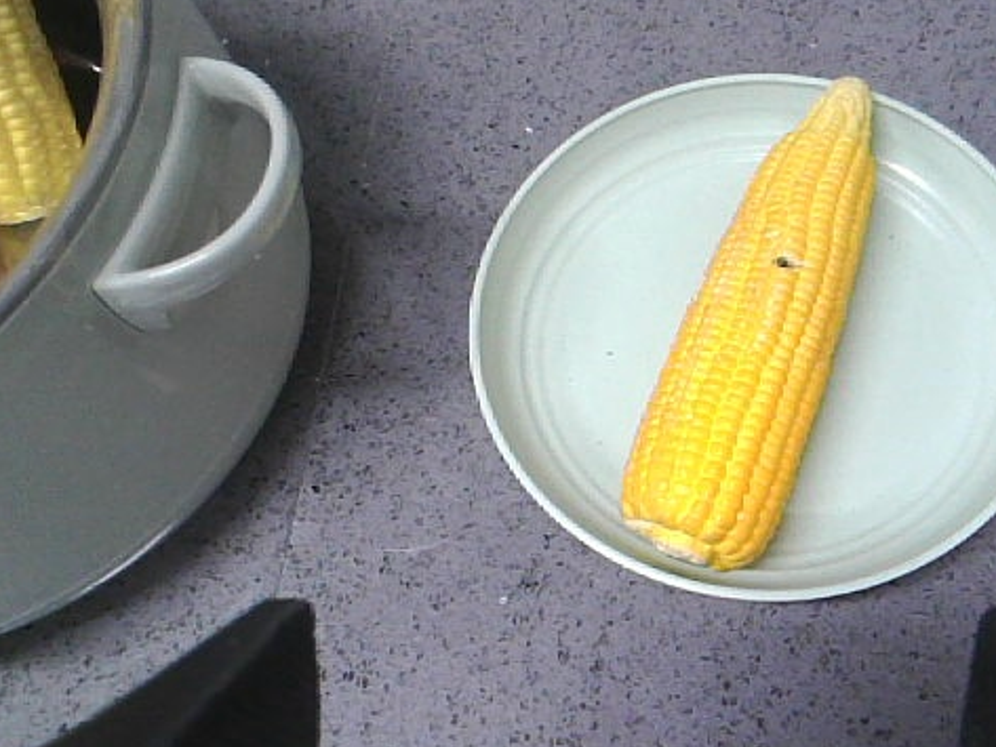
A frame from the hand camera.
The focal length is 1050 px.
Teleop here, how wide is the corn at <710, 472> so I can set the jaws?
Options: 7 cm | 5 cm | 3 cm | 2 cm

5 cm

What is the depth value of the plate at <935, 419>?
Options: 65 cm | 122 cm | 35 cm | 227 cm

35 cm

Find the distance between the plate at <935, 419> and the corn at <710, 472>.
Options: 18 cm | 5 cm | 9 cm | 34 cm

9 cm

